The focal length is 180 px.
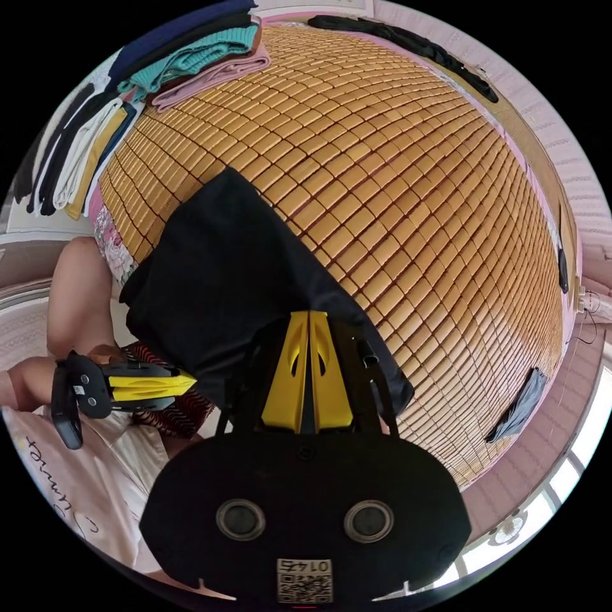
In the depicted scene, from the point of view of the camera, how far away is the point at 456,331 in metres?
0.20

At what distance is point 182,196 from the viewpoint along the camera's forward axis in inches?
6.63

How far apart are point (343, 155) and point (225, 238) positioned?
172mm

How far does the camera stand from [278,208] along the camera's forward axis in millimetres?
176

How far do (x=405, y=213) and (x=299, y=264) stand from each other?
146 mm

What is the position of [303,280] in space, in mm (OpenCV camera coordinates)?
(-3, -33, 179)

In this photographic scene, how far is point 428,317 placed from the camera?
0.645 feet

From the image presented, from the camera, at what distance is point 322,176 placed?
0.17 meters

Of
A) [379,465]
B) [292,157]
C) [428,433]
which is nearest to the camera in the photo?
[379,465]

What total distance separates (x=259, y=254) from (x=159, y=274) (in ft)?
0.45

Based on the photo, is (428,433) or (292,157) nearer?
(292,157)

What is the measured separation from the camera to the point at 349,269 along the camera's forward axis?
0.618ft

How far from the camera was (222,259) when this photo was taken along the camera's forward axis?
17.8 cm

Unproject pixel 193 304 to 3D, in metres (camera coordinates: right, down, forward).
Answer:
(-0.134, -0.010, 0.186)

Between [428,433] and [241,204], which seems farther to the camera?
[428,433]

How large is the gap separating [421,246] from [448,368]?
0.573ft

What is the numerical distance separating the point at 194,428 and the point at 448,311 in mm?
586

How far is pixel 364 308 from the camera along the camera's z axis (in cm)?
19.6

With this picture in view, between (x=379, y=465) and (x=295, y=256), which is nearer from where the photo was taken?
(x=379, y=465)

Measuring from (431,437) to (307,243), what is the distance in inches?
14.83

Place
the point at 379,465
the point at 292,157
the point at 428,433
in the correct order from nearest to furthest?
the point at 379,465, the point at 292,157, the point at 428,433

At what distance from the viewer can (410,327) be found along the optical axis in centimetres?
19.8

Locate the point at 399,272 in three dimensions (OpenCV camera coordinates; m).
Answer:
(0.108, -0.047, 0.189)
